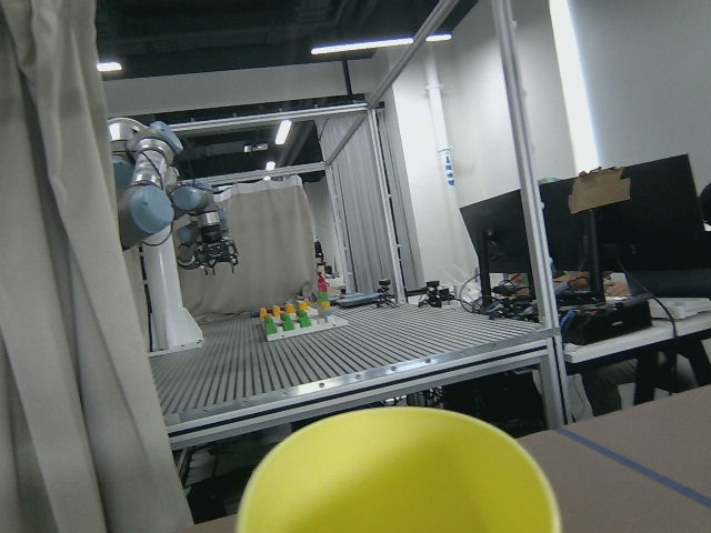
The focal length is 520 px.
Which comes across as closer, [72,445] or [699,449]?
[699,449]

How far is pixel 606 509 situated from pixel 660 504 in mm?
38

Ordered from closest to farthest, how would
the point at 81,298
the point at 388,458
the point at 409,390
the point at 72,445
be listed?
the point at 388,458, the point at 72,445, the point at 81,298, the point at 409,390

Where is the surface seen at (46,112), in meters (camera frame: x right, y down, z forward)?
(-0.574, -0.291, 0.953)

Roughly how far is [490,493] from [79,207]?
39.05 inches

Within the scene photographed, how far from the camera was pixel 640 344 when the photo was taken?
1.24m

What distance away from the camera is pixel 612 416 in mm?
552

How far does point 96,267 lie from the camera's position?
0.94 metres

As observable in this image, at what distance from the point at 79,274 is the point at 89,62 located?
441 millimetres

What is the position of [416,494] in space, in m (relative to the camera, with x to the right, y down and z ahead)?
(0.018, 0.067, 0.154)

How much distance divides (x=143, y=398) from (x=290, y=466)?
35.38 inches

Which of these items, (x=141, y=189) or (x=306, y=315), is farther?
(x=306, y=315)

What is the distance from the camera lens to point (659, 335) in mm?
1249

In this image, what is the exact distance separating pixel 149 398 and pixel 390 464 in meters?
0.90

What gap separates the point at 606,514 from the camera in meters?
0.38

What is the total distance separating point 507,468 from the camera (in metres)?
0.14

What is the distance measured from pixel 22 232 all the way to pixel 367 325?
1.15 metres

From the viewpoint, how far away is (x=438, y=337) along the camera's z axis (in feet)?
4.55

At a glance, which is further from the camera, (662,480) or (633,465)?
(633,465)

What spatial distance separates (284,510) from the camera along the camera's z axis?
0.14 metres

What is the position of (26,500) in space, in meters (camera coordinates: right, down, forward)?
(-0.582, 0.408, 0.906)

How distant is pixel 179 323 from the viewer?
2053 millimetres

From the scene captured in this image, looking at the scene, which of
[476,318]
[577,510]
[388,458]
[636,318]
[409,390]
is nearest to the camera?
[388,458]
